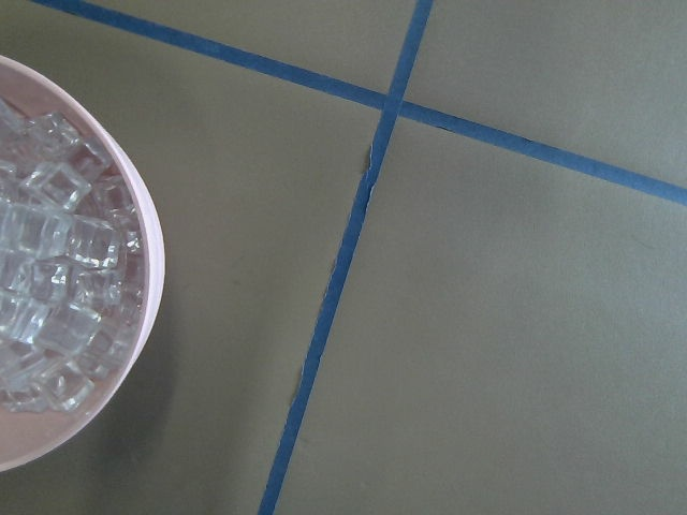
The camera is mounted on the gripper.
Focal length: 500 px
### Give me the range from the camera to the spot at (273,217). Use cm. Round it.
32 cm

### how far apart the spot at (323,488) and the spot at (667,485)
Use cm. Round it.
23 cm

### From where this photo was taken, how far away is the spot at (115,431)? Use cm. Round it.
33 cm

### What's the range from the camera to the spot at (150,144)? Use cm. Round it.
32 cm

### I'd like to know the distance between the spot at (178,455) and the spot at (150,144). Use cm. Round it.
20 cm

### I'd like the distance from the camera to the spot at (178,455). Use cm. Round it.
33 cm

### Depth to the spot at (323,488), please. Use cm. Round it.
33 cm

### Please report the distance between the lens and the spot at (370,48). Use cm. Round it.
32 cm

